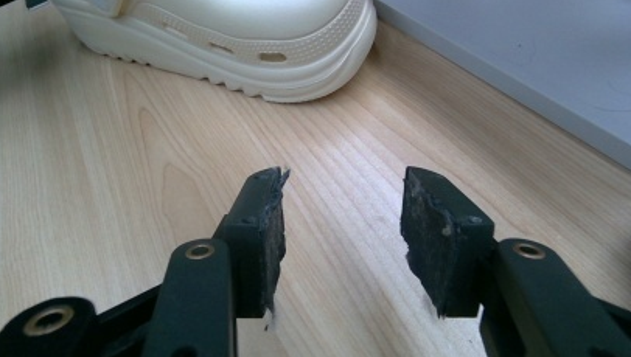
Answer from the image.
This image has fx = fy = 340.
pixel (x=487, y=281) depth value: 0.070 meters.
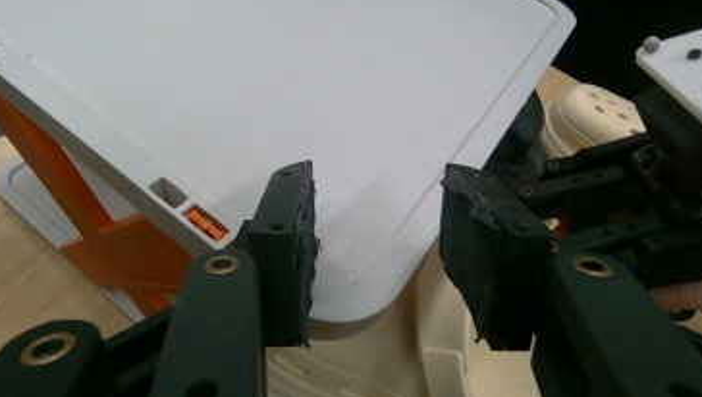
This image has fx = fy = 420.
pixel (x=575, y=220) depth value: 0.217 meters.
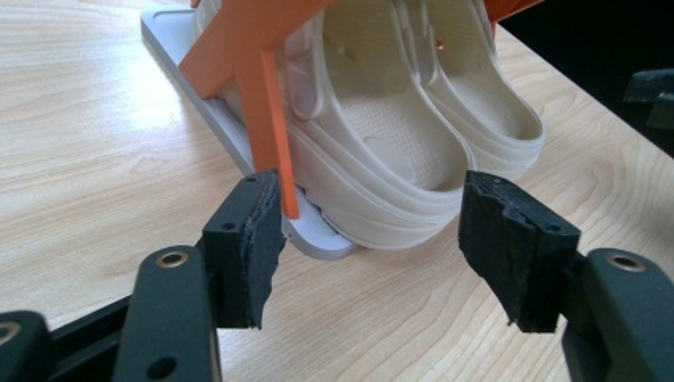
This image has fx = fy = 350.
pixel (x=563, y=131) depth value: 0.414 meters.
